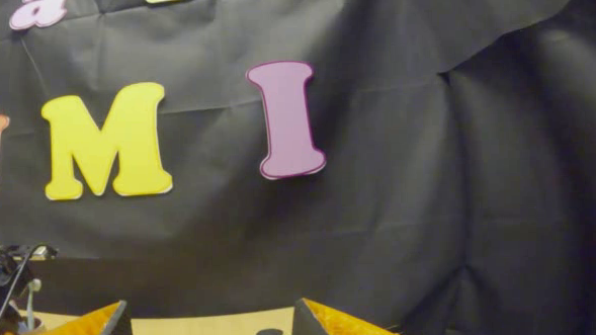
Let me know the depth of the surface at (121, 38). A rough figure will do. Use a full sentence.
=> The surface at (121, 38) has a depth from the camera of 763 mm.
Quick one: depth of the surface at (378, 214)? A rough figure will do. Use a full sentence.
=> From the viewpoint of this photo, the surface at (378, 214) is 738 mm away.
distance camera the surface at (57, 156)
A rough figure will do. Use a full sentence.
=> Seen from the camera, the surface at (57, 156) lies at a depth of 656 mm.
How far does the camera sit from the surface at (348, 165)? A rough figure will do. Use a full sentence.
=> The picture puts the surface at (348, 165) at a depth of 754 mm.
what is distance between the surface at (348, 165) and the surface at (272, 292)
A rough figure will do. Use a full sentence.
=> The estimated distance from the surface at (272, 292) to the surface at (348, 165) is 377 mm.
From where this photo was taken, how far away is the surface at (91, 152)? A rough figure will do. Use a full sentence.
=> In this image, the depth of the surface at (91, 152) is roughly 681 mm.
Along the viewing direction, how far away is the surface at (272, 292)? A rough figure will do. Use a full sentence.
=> The camera sees the surface at (272, 292) at a depth of 706 mm.
